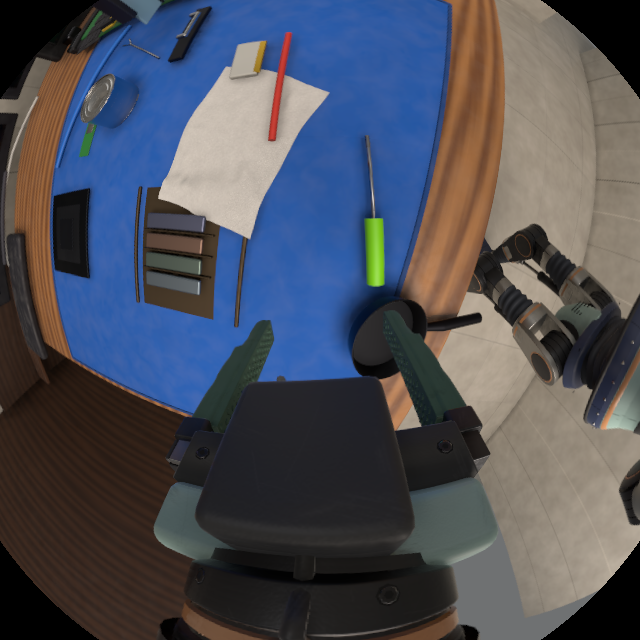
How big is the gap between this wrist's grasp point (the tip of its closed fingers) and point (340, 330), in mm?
238

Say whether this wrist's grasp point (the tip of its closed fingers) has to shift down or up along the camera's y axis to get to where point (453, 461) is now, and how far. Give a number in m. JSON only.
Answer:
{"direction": "down", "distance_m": 0.031}

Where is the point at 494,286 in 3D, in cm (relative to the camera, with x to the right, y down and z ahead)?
(53.3, -10.2, 57.4)

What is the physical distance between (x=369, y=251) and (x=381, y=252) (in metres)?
0.018

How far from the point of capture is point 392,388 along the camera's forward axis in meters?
0.472

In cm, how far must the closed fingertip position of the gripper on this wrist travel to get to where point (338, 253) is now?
21.3

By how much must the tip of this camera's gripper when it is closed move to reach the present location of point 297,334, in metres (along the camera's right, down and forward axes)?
(-0.045, 0.021, 0.242)

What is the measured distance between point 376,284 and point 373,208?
113 mm

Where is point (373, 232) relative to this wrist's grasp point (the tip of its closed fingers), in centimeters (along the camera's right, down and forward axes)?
(7.0, -12.8, 14.1)

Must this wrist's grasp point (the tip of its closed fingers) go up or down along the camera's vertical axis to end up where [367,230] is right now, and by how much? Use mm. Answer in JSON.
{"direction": "up", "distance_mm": 132}

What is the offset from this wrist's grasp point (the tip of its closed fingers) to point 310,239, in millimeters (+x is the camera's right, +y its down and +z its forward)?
(-20, -127, 175)

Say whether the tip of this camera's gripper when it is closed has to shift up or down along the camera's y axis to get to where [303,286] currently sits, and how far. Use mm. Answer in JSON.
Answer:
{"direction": "up", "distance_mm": 58}

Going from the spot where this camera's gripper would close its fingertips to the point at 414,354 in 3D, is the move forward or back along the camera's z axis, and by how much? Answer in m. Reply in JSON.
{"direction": "back", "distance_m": 0.061}

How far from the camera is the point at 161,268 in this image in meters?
0.360

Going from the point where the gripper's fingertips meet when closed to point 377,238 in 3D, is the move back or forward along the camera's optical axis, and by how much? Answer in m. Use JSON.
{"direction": "forward", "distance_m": 0.144}

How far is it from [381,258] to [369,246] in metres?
0.025

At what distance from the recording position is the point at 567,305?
41.4 centimetres

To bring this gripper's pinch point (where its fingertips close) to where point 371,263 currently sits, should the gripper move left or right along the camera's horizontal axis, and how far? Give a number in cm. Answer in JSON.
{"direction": "right", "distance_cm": 7.0}

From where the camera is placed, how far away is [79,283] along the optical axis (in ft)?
1.243

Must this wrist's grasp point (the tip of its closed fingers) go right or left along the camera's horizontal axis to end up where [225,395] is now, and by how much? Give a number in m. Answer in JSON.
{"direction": "left", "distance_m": 0.047}
